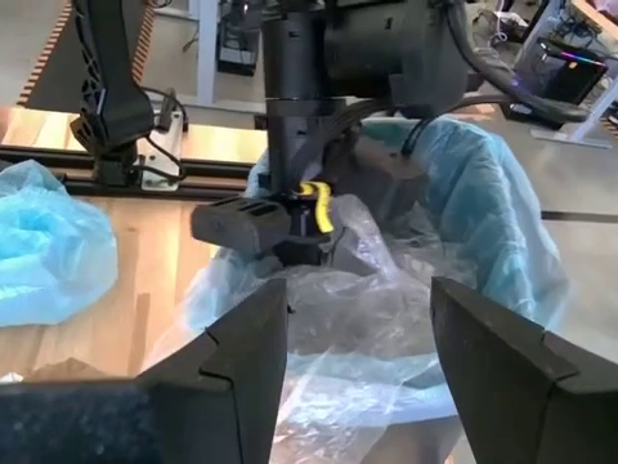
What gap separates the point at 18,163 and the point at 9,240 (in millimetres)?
162

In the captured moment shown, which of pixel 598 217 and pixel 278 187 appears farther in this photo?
pixel 598 217

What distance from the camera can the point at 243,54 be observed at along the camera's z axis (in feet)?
8.168

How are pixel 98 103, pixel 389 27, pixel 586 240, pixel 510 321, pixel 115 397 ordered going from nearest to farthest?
pixel 115 397 → pixel 510 321 → pixel 389 27 → pixel 98 103 → pixel 586 240

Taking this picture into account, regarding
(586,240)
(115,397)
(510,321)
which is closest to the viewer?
(115,397)

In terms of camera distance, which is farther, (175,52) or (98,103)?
(175,52)

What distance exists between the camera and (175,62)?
2455 millimetres

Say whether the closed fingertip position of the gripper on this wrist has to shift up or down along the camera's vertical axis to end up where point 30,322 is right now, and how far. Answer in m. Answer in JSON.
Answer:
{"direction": "down", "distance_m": 0.077}

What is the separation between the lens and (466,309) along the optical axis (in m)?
0.085

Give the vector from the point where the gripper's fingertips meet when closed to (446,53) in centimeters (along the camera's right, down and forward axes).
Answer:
(6.5, -12.2, 13.0)

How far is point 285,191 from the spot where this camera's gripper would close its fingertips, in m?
0.184

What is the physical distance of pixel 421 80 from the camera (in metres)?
0.229

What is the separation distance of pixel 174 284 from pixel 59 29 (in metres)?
2.525

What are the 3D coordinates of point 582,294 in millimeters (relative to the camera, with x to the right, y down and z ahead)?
(1337, 305, 1957)

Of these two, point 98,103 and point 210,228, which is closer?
point 210,228

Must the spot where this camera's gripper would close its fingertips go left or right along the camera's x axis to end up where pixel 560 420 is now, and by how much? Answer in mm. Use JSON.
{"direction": "right", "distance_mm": 20}

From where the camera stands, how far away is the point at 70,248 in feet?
1.538

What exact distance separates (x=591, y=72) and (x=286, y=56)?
3.251 m

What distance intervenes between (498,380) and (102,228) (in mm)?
531

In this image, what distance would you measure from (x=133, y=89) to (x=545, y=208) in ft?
7.942

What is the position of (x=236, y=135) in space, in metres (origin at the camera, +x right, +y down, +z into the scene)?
(-0.131, -0.175, 0.762)

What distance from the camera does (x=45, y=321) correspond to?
0.451 m

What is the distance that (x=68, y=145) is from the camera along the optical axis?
0.660m

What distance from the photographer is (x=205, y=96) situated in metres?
2.248

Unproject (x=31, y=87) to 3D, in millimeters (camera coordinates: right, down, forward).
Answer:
(-1316, -688, 2013)

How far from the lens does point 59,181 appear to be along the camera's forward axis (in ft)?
1.912

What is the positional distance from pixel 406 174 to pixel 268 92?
4.37 inches
